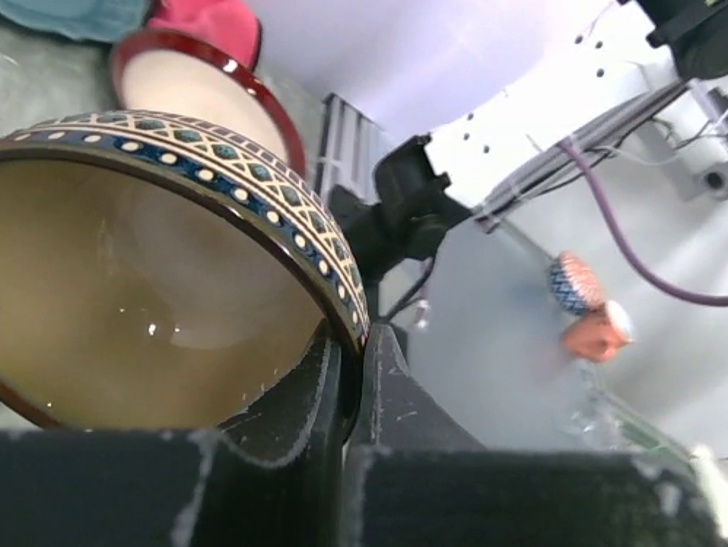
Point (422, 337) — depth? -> About 620 mm.
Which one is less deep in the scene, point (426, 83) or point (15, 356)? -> Point (15, 356).
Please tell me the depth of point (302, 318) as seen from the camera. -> About 167 mm.
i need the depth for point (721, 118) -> About 595 mm.
